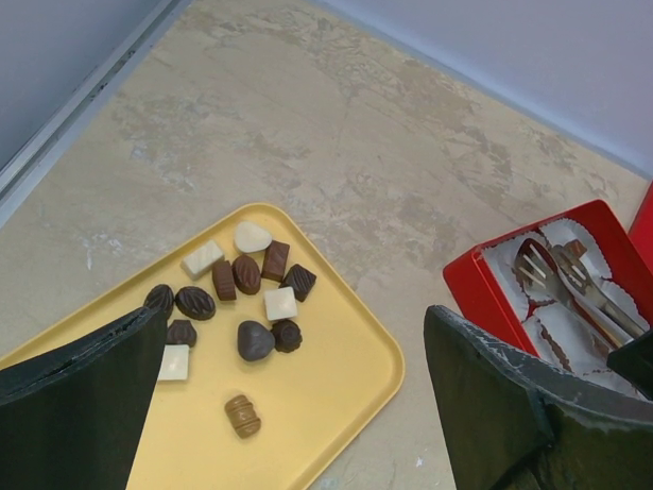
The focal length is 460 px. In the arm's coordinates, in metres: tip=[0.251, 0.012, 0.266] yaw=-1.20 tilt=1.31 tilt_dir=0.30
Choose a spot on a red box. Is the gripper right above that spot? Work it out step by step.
Red box: at (477, 292)
Spot straight below the gripper: (223, 406)
Gap right in the picture ≈ 0.229 m
Gap up in the picture ≈ 0.109 m
Picture right, in the arm's axes = (cos(yaw), sin(yaw)) = (cos(-1.20), sin(-1.20)) = (0.362, -0.932)
Picture up, in the arm's axes = (-sin(yaw), cos(yaw)) = (0.932, 0.362)
Move = gap right · picture right + gap up · picture up = 0.229 · (0.362, -0.932) + 0.109 · (0.932, 0.362) = (0.184, -0.174) m
New position = tip + move = (0.251, 0.012) + (0.184, -0.174) = (0.435, -0.162) m
Length of the move = √(0.184² + (-0.174)²) = 0.253 m
Lined up (within 0.02 m)? 0.253 ≥ 0.02, so no
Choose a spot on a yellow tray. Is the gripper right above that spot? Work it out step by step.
Yellow tray: at (318, 389)
Spot straight below the gripper: (223, 406)
Gap right in the picture ≈ 0.079 m
Gap up in the picture ≈ 0.019 m
Picture right, in the arm's axes = (cos(yaw), sin(yaw)) = (cos(-1.20), sin(-1.20)) = (0.362, -0.932)
Picture up, in the arm's axes = (-sin(yaw), cos(yaw)) = (0.932, 0.362)
Move = gap right · picture right + gap up · picture up = 0.079 · (0.362, -0.932) + 0.019 · (0.932, 0.362) = (0.046, -0.067) m
New position = tip + move = (0.251, 0.012) + (0.046, -0.067) = (0.297, -0.055) m
Length of the move = √(0.046² + (-0.067)²) = 0.081 m
Lined up (within 0.02 m)? 0.081 ≥ 0.02, so no
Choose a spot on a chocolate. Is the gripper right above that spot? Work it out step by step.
Chocolate: at (195, 303)
Spot straight below the gripper: (223, 406)
Gap right in the picture ≈ -0.031 m
Gap up in the picture ≈ 0.080 m
Picture right, in the arm's axes = (cos(yaw), sin(yaw)) = (cos(-1.20), sin(-1.20)) = (0.362, -0.932)
Picture up, in the arm's axes = (-sin(yaw), cos(yaw)) = (0.932, 0.362)
Move = gap right · picture right + gap up · picture up = -0.031 · (0.362, -0.932) + 0.080 · (0.932, 0.362) = (0.063, 0.058) m
New position = tip + move = (0.251, 0.012) + (0.063, 0.058) = (0.314, 0.070) m
Length of the move = √(0.063² + 0.058²) = 0.086 m
Lined up (within 0.02 m)? 0.086 ≥ 0.02, so no
